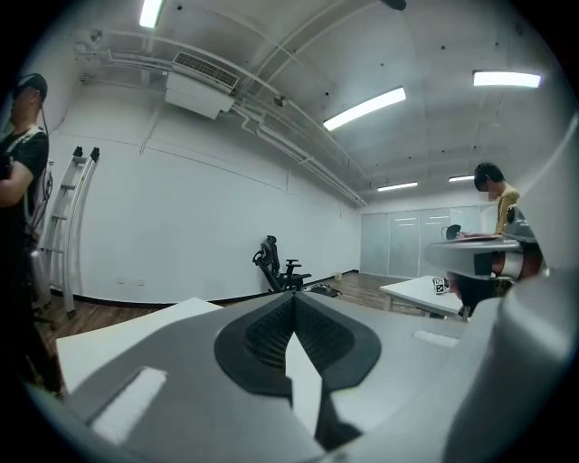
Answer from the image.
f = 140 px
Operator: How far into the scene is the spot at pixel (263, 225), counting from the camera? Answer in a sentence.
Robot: From where the picture was taken, the spot at pixel (263, 225) is about 244.2 cm away.
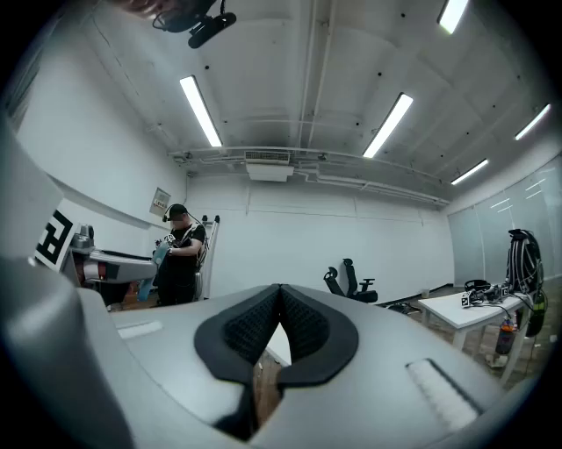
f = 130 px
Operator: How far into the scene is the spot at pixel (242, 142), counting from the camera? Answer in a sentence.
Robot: From where the picture was taken, the spot at pixel (242, 142) is about 214.4 cm away.
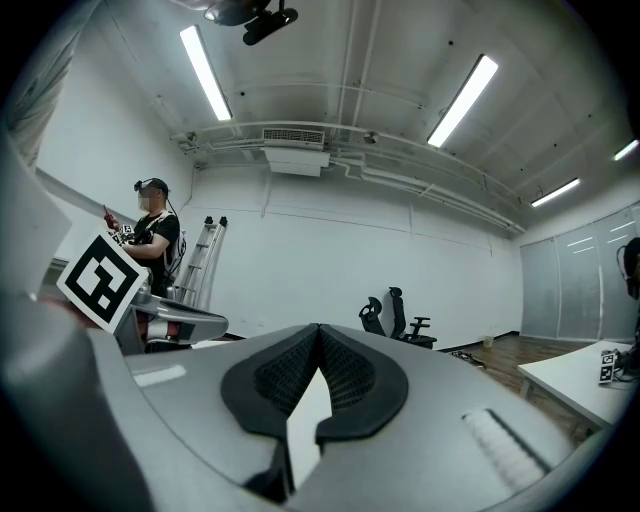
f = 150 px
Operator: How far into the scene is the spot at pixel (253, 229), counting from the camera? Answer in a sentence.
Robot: From where the picture was taken, the spot at pixel (253, 229) is about 235.7 cm away.
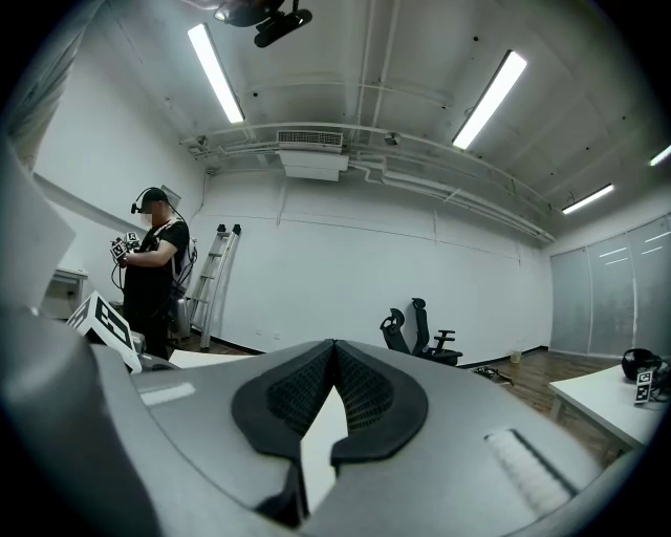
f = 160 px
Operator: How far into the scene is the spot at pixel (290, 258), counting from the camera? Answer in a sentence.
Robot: From where the picture was taken, the spot at pixel (290, 258) is about 228.6 cm away.
